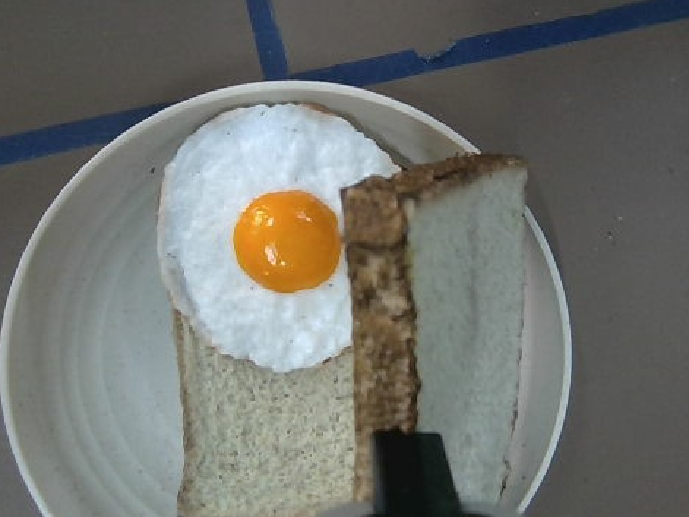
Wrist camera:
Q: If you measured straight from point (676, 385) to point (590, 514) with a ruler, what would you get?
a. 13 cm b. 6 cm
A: b
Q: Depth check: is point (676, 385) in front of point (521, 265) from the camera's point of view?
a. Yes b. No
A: b
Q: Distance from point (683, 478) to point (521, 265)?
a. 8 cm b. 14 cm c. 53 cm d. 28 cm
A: b
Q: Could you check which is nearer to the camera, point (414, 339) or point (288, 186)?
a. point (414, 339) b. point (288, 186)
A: a
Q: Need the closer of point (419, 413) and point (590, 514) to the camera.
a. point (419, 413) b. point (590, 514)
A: a
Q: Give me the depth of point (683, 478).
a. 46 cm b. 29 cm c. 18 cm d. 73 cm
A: b
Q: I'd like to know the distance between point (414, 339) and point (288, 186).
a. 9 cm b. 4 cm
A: a
